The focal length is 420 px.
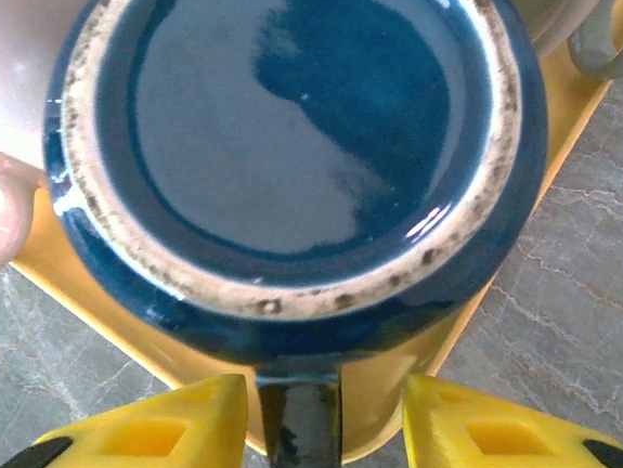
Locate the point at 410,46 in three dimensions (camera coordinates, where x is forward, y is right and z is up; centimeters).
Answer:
(7.0, 1.6, 3.1)

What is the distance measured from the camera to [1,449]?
14.3cm

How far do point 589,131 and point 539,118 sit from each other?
11.2cm

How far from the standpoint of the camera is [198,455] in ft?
0.200

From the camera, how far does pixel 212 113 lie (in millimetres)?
70

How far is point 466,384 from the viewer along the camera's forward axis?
0.449 feet

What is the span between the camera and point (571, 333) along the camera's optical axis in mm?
138

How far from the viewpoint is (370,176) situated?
2.64 inches

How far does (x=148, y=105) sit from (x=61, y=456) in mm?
54

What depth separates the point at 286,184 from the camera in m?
0.068

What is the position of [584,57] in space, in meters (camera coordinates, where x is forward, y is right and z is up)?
(0.132, 0.088, 0.057)

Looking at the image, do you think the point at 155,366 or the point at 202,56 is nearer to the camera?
the point at 202,56

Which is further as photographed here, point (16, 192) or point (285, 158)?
point (16, 192)

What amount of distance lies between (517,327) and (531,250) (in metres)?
0.027

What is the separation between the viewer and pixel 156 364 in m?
0.136

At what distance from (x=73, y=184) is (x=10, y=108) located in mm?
53

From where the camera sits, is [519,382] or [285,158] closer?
[285,158]

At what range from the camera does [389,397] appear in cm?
13.2

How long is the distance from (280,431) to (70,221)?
49 mm

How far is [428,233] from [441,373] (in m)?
0.094

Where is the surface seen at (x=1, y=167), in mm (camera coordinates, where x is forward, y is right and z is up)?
(123, -89, 19)
